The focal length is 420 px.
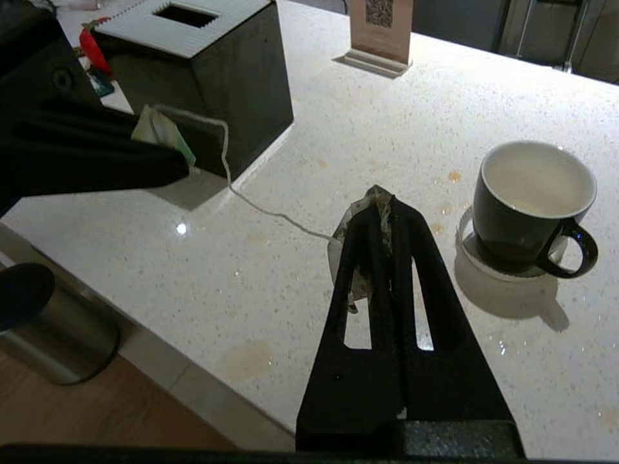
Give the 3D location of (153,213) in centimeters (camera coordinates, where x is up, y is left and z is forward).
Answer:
(2.0, 17.1, 47.7)

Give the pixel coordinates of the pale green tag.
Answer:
(161, 132)

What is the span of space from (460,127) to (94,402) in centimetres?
122.6

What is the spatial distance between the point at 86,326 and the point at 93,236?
2.820 feet

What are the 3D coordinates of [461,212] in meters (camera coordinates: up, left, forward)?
(0.021, -0.162, 0.425)

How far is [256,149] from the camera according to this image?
1.693 feet

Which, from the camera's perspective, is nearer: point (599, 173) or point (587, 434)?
point (587, 434)

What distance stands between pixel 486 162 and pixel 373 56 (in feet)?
1.188

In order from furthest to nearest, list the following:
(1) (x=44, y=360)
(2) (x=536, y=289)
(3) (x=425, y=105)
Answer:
1. (1) (x=44, y=360)
2. (3) (x=425, y=105)
3. (2) (x=536, y=289)

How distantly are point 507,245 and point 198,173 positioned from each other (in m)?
0.358

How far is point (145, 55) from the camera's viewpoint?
0.427 m

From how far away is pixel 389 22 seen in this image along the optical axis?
574 mm

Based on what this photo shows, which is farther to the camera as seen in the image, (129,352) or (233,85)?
(129,352)

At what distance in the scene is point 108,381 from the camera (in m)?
1.247

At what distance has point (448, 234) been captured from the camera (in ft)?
1.339

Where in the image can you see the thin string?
(260,209)

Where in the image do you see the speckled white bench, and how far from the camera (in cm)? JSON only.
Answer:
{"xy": [389, 129], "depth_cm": 52.6}

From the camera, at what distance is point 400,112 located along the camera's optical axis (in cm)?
54.5

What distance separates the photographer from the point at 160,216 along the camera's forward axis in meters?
0.475

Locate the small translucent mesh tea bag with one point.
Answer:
(334, 249)

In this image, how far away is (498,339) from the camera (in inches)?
12.96
